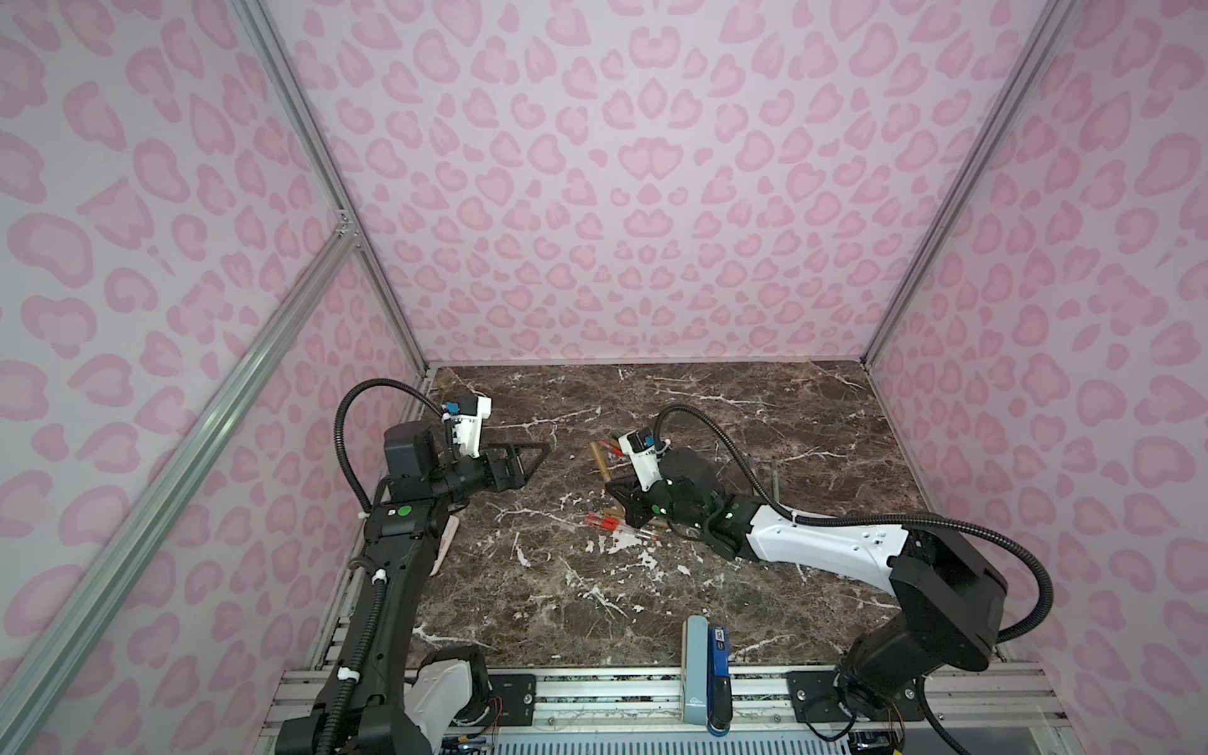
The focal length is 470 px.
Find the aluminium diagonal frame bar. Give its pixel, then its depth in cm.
(148, 513), 53.4 cm
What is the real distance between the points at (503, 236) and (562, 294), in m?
0.186
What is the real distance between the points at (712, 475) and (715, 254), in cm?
58.7
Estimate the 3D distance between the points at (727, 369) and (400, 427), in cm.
82.7
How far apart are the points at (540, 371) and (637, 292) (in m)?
0.323
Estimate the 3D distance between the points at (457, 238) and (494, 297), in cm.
15.9
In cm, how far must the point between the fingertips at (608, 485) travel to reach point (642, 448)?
14.0
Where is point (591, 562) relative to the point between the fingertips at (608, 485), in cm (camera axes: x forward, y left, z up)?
8.1, 3.3, -16.2
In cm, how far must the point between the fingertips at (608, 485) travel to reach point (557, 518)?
19.9
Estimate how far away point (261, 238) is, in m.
0.743
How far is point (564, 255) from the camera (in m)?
1.039
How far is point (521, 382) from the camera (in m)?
1.197
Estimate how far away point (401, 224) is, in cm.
97.4
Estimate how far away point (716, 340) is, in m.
1.224
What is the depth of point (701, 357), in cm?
126.7
